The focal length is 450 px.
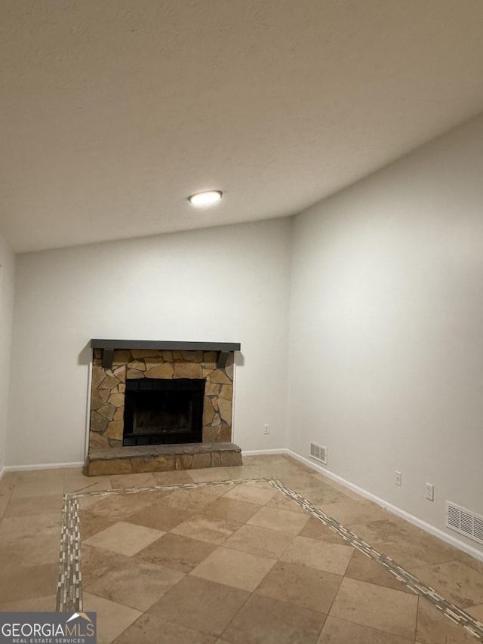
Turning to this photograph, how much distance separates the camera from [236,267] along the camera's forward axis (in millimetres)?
5035

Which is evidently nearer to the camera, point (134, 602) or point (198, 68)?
point (198, 68)

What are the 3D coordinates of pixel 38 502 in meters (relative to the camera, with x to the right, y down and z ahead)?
(-1.52, 1.36, 3.37)

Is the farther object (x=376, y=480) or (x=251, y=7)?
(x=376, y=480)

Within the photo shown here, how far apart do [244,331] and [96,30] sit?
384 centimetres

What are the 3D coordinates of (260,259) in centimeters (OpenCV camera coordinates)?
(22, -72, 512)

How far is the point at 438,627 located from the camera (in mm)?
1960

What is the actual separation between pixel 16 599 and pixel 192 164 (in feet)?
8.01

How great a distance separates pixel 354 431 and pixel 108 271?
284cm

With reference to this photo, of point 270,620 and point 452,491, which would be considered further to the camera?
point 452,491

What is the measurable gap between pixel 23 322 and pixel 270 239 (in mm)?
2749

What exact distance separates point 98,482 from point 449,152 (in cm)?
376

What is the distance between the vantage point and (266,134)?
2.54 meters

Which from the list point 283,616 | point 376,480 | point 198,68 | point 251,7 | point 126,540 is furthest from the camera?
point 376,480

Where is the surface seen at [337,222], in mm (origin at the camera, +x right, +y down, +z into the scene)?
(924, -957, 4305)

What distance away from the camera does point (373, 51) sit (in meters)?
1.89

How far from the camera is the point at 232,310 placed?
5012mm

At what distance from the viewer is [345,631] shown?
1913mm

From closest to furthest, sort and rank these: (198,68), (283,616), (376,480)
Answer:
(198,68) < (283,616) < (376,480)

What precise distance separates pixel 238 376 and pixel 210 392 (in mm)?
359

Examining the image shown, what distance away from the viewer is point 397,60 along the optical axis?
6.58 feet

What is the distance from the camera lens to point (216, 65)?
1703 mm

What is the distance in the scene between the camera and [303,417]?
15.7 ft
